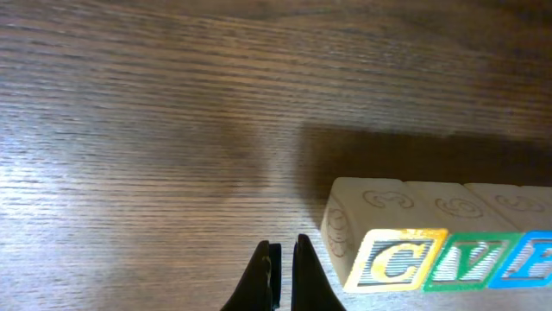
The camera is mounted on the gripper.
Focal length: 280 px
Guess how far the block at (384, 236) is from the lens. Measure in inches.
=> 3.4 in.
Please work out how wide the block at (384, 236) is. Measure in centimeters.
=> 4.3 cm.
